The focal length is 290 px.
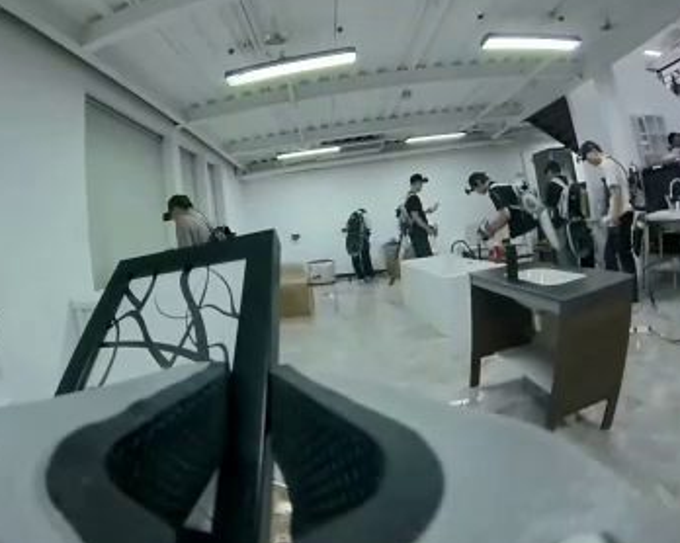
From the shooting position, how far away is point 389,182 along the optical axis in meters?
5.09

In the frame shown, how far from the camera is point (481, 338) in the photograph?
6.460ft

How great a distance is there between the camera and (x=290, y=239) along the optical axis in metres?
5.05

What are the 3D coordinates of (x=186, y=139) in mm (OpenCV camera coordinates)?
(-2068, -1827, 3440)

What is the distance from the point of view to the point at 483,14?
2.23 m

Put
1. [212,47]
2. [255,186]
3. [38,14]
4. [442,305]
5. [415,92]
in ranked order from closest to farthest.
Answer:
[38,14]
[212,47]
[442,305]
[415,92]
[255,186]

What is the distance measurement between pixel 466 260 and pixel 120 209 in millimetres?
3850

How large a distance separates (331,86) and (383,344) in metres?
2.92

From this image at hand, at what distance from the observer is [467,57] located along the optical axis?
10.098ft

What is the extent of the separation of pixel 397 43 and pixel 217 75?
6.392 ft

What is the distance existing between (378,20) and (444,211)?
3604 mm

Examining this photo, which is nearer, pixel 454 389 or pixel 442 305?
pixel 454 389

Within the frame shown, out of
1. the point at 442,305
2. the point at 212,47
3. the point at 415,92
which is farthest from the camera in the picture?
the point at 415,92

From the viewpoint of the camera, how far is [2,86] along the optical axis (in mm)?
771

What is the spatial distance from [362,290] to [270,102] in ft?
11.38

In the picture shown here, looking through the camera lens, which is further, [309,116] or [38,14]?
[309,116]

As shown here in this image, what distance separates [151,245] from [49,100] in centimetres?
188.7

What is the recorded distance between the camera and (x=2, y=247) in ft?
3.12

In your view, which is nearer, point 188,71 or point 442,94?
point 188,71

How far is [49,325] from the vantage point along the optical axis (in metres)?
1.31

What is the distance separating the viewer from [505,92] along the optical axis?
13.522 ft

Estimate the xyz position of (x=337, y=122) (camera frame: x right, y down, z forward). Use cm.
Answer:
(4.7, -236.4, 443.0)

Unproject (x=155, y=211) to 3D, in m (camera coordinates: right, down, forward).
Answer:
(-2.116, -0.654, 2.923)
